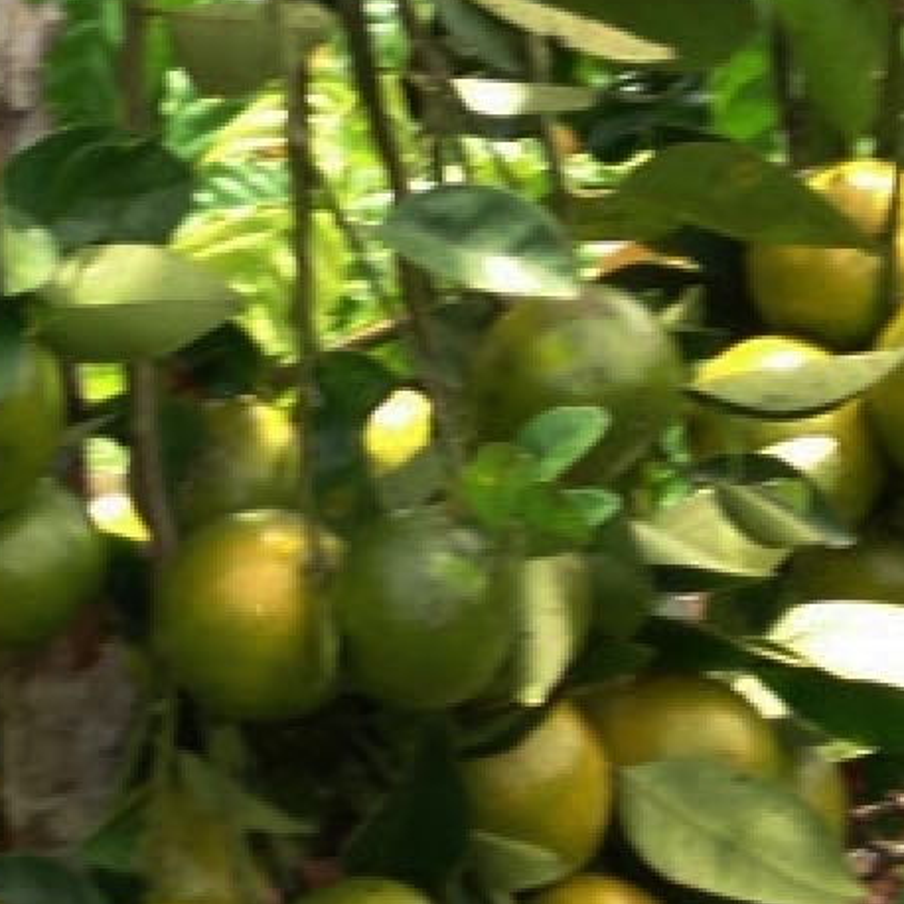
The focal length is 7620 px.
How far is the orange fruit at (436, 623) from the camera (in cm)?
225.8
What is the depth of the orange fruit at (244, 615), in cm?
228.6
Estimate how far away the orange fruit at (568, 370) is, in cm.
236.2
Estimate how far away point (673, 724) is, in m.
2.363
